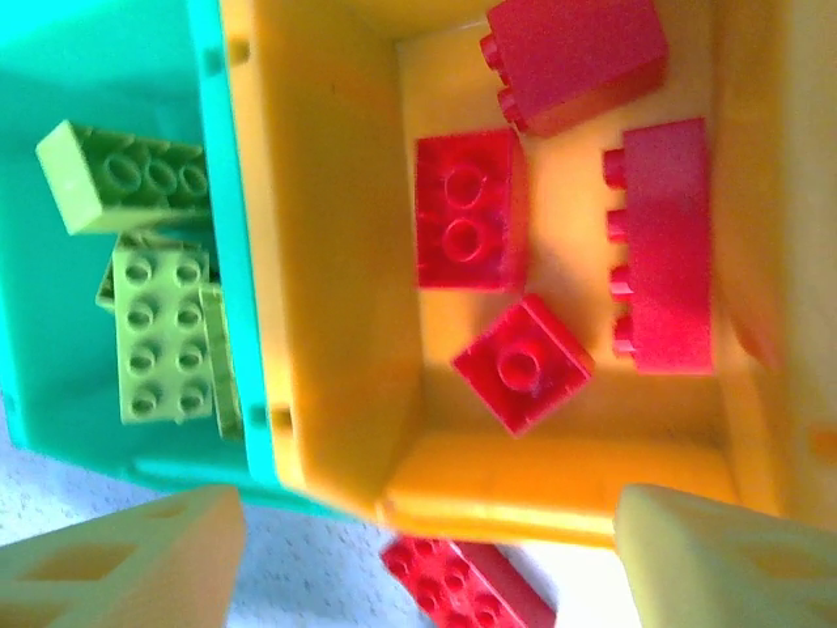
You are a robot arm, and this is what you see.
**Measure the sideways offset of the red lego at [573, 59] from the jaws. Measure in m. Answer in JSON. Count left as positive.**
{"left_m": -0.038}

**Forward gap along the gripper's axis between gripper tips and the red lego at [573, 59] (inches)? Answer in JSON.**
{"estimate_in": 3.1}

